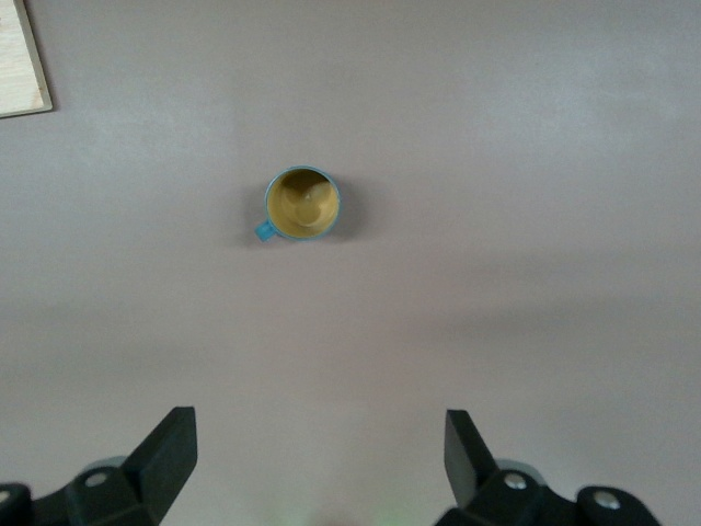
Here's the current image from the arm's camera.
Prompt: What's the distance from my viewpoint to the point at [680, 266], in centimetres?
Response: From where the picture was taken, the point at [680, 266] is about 58.3 centimeters away.

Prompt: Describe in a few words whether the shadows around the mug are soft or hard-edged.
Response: Soft, diffuse shadows

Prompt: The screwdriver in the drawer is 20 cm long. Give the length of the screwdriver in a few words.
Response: 20 cm

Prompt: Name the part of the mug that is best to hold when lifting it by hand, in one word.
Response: Handle

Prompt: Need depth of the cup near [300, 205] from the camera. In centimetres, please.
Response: The camera depth at the cup near [300, 205] is 55.3 centimeters.

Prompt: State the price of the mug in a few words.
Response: Can't tell from the photo

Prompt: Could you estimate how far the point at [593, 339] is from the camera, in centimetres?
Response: By my estimate, the point at [593, 339] is 60.3 centimeters from the camera.

